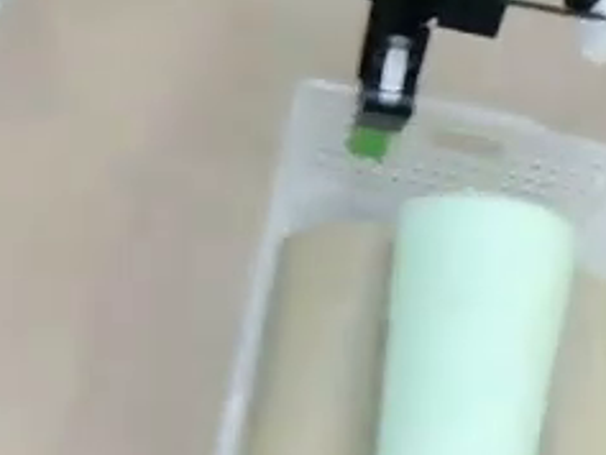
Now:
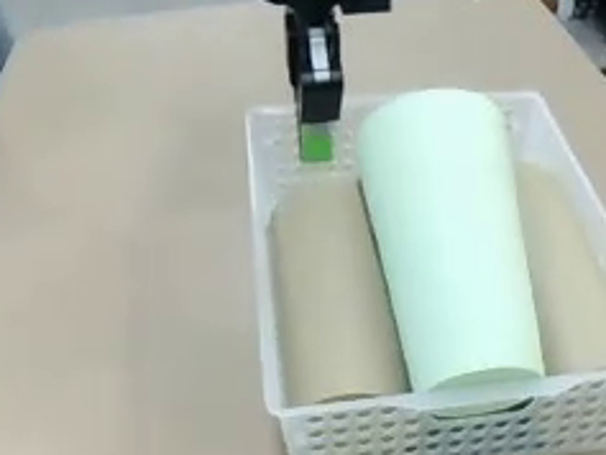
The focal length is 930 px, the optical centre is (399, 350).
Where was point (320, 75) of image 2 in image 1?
[388, 96]
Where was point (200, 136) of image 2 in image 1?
[258, 45]
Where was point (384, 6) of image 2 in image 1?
[491, 31]
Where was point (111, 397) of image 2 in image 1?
[63, 375]
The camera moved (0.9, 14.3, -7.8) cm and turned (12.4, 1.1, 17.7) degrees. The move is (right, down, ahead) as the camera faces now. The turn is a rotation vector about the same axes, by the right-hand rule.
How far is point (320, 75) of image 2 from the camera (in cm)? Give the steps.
In image 1: (388, 96)
Lens distortion: too large to triangulate
Depth ≈ 54.2 cm
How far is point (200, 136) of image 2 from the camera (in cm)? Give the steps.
In image 1: (258, 45)
Lens distortion: too large to triangulate
Depth ≈ 75.7 cm
